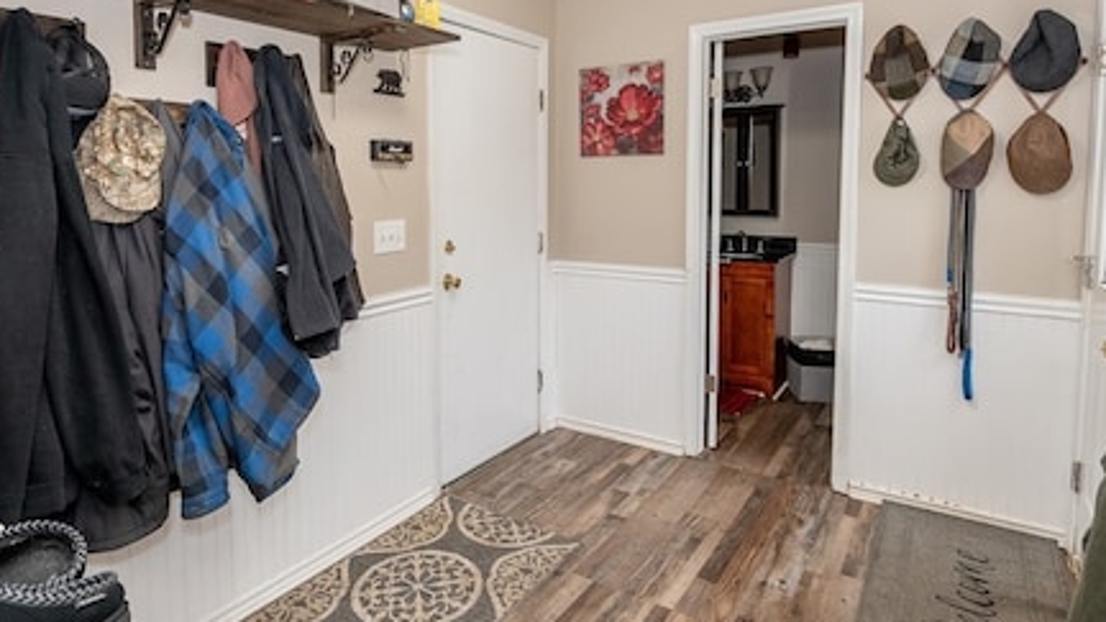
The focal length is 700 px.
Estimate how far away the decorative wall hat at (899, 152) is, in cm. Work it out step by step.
Edges: (907, 122), (879, 182)
Real size: about 25.4 cm
Size in the image = sqrt((907 - 879)^2 + (182 - 122)^2) = 66 px
Depth = focal length * real size / size in the image = 700 * 25.4 / 66 = 269.4 cm
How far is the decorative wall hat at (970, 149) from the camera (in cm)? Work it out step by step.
Edges: (971, 109), (963, 190)
Real size: about 29.4 cm
Size in the image = sqrt((971 - 963)^2 + (190 - 109)^2) = 81 px
Depth = focal length * real size / size in the image = 700 * 29.4 / 81 = 254.1 cm
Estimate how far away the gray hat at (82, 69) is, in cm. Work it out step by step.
Edges: (66, 20), (94, 115)
Real size: about 23.0 cm
Size in the image = sqrt((94 - 66)^2 + (115 - 20)^2) = 99 px
Depth = focal length * real size / size in the image = 700 * 23.0 / 99 = 162.6 cm
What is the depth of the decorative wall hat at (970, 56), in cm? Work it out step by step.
Edges: (991, 26), (951, 101)
Real size: about 30.4 cm
Size in the image = sqrt((991 - 951)^2 + (101 - 26)^2) = 85 px
Depth = focal length * real size / size in the image = 700 * 30.4 / 85 = 250.4 cm
